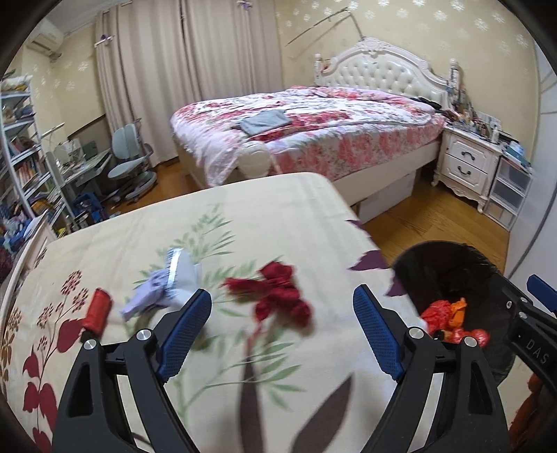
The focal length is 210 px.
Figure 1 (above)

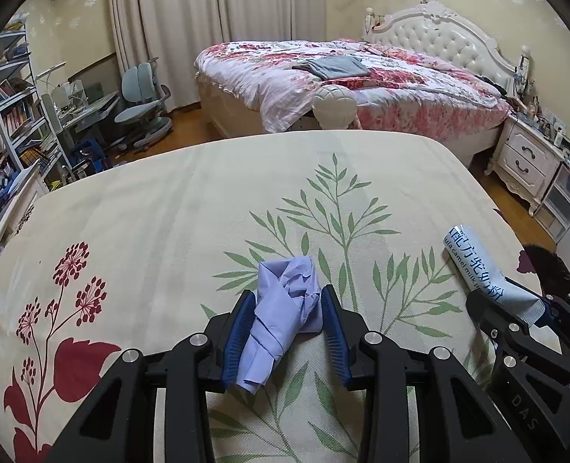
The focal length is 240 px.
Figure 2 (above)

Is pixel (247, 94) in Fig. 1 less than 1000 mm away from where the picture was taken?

no

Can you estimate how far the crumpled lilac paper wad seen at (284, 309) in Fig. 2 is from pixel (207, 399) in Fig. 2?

64 mm

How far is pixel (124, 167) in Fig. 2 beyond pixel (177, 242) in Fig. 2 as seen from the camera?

97 mm

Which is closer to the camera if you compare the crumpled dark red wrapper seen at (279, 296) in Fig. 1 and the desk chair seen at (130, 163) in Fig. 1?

the crumpled dark red wrapper

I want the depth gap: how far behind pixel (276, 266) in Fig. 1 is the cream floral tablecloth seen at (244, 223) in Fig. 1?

81 mm

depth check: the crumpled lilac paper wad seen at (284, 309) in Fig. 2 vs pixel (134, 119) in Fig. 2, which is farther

pixel (134, 119) in Fig. 2

